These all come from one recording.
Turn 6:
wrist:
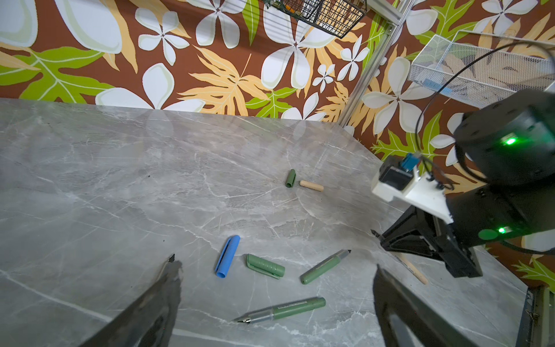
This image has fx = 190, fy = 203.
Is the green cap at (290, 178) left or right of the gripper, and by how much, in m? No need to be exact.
0.04 m to the right
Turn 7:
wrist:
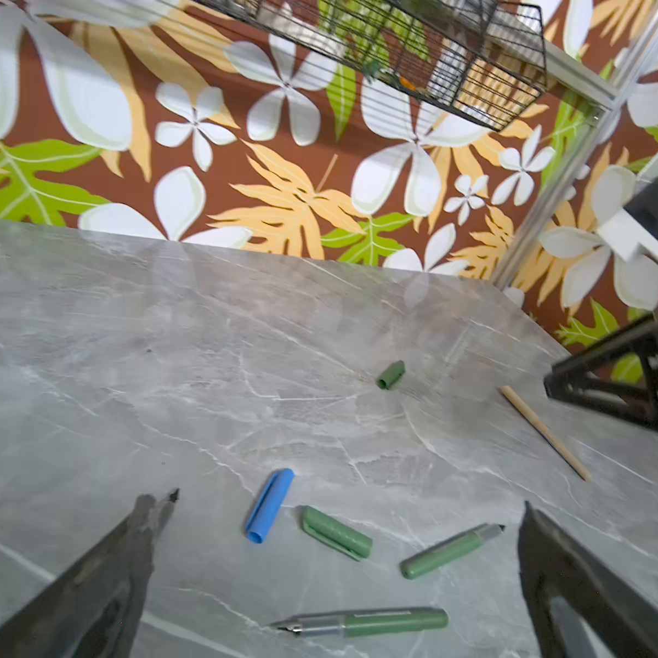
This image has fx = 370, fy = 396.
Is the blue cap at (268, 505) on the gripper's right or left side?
left
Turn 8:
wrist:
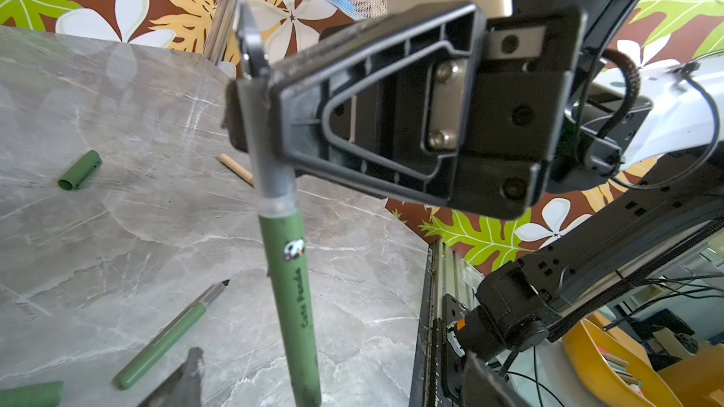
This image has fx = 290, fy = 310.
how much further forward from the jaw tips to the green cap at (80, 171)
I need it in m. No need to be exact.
approx. 0.23 m
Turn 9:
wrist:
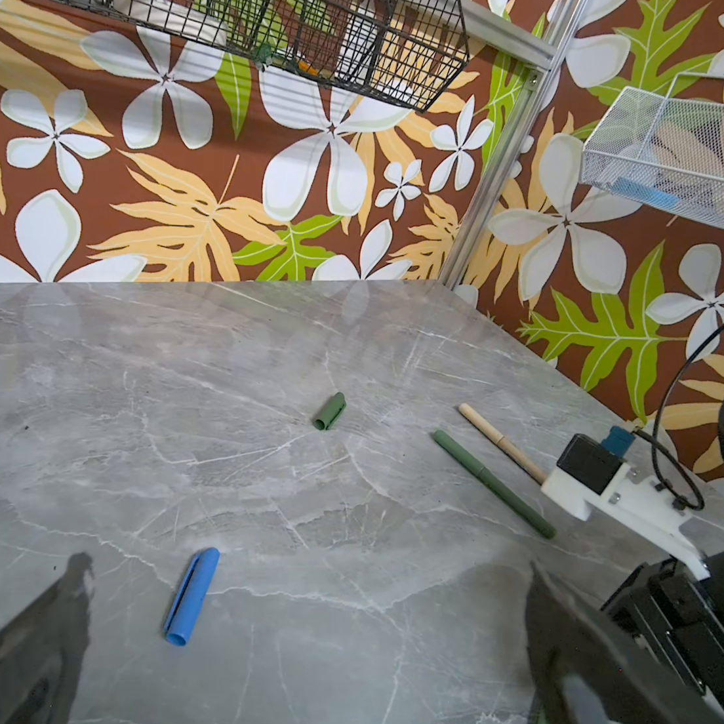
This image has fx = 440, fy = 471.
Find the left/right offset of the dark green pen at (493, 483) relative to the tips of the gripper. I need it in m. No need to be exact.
0.19 m to the right
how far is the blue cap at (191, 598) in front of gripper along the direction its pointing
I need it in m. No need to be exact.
approx. 0.12 m
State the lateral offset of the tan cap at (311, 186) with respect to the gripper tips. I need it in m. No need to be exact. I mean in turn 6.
0.09 m to the right
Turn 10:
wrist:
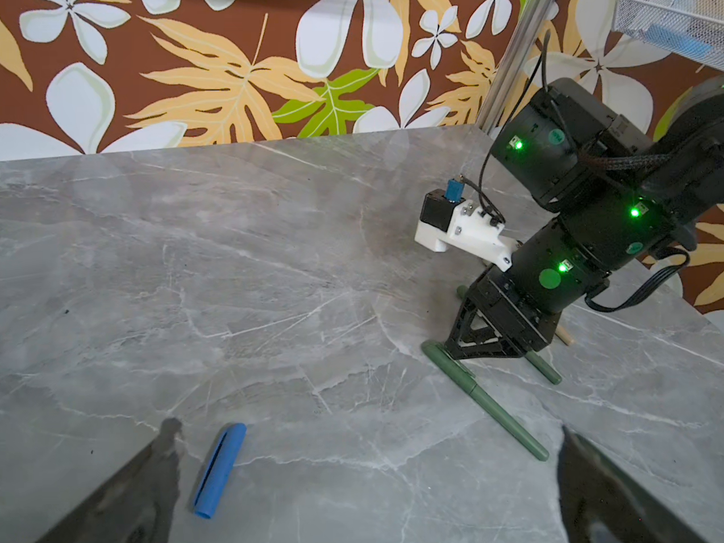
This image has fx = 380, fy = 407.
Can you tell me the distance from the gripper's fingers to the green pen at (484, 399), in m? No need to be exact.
approx. 0.31 m
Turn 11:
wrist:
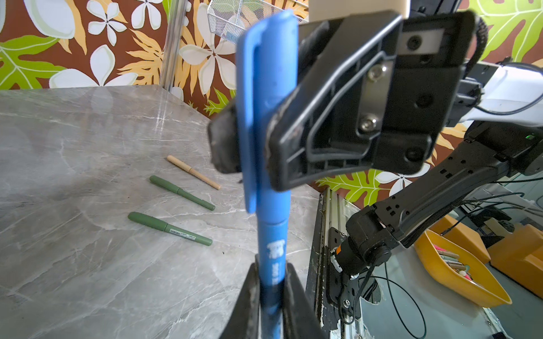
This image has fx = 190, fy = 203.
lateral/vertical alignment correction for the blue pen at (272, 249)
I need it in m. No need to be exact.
0.00 m to the right and 0.03 m up
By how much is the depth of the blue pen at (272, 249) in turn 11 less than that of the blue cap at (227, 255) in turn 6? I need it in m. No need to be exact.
0.20 m
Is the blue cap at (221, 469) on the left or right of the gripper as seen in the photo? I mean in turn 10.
left
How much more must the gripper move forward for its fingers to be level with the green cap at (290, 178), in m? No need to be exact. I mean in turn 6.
approx. 0.33 m
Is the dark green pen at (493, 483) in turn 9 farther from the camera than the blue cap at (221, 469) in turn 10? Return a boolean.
true
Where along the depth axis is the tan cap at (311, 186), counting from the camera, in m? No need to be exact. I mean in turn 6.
approx. 0.45 m
